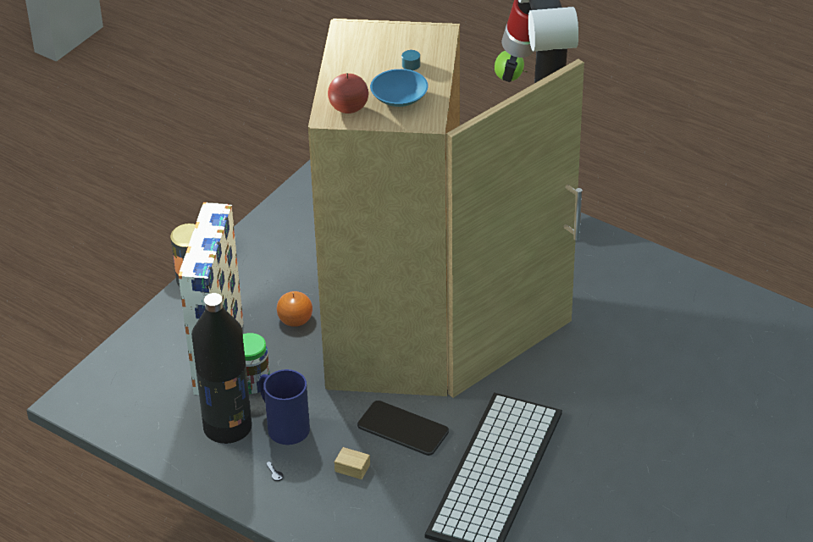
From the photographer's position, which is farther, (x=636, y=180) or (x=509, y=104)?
(x=636, y=180)

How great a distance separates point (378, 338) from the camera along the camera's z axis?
3.609 metres

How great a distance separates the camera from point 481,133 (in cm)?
332.9

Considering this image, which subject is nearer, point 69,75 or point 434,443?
point 434,443

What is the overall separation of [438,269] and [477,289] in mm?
105

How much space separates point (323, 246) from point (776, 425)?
2.882 feet

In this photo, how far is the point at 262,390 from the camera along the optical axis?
363.6cm

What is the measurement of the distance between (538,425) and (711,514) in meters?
0.352

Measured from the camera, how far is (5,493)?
4.555 metres

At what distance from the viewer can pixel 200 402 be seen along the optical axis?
141.24 inches

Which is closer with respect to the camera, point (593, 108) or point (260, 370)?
point (260, 370)

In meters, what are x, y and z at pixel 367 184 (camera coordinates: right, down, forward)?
(-0.064, -0.145, 3.371)

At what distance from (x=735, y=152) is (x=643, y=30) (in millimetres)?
600

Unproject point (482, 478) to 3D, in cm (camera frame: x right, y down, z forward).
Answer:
(13.2, 36.2, 351.7)

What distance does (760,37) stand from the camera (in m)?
5.797

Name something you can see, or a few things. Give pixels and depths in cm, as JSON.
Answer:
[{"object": "cylinder", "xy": [411, 59], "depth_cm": 340.3}, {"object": "keyboard", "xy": [494, 472], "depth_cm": 352.8}]

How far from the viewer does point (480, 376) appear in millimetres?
3710

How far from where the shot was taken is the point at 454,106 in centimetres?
362.7
